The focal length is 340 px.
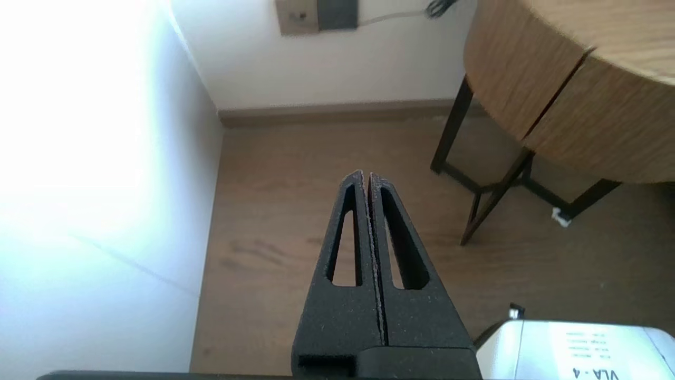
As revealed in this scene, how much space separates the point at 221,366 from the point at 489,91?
0.825 meters

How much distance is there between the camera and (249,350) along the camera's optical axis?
840 mm

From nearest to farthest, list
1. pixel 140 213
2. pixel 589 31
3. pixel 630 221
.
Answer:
1. pixel 589 31
2. pixel 140 213
3. pixel 630 221

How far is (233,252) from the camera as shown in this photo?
964mm

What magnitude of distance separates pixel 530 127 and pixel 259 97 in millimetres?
779

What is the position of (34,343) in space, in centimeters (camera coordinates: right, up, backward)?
(-35.6, -17.5, -40.4)

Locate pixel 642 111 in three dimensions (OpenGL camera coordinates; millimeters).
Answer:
(311, 85, -347)

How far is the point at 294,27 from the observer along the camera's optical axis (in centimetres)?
79.5

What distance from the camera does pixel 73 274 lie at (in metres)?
0.466

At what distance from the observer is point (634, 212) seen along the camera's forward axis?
0.901 meters

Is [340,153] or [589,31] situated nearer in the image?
[589,31]

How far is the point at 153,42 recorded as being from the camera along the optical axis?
2.300ft

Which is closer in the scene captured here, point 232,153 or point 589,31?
point 589,31

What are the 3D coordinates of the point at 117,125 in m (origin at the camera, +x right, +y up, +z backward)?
(-0.369, 0.116, -0.575)

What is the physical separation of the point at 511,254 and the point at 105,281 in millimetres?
879

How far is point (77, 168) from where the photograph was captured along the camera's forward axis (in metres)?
0.481

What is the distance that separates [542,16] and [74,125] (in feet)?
1.988

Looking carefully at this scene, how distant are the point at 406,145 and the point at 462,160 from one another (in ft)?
0.567

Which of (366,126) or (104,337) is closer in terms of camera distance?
(104,337)

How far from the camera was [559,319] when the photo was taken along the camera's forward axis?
31.50 inches

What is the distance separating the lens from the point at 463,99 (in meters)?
0.714

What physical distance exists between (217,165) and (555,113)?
91.1 cm

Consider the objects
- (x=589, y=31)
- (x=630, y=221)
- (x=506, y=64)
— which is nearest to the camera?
(x=589, y=31)
